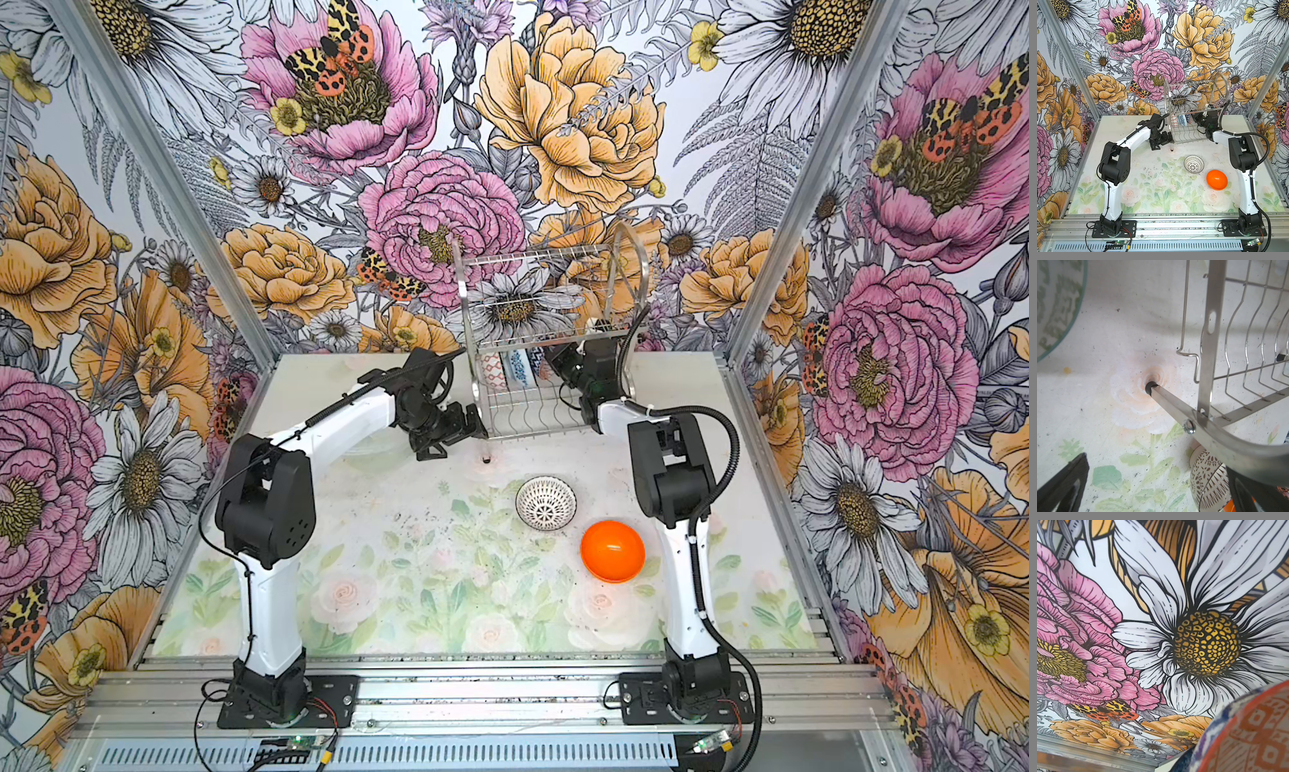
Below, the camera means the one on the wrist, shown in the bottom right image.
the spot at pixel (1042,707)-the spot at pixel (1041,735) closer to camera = The spot at pixel (1042,707).
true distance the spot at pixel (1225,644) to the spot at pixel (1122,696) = 8.7 inches.
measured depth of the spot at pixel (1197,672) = 10.6 inches.
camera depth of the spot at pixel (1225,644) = 8.7 inches.
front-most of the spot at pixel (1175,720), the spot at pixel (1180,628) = The spot at pixel (1180,628).
